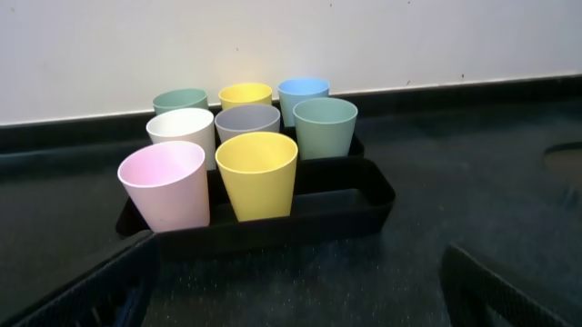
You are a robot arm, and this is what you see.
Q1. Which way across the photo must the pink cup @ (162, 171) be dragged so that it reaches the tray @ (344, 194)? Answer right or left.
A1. Right

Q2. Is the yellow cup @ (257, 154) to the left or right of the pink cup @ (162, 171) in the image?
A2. Right

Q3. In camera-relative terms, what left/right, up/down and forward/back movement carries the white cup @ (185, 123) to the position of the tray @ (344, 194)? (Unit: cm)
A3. Right 19.0 cm / down 8.4 cm / back 0.4 cm

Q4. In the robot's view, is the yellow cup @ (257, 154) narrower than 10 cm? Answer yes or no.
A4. Yes

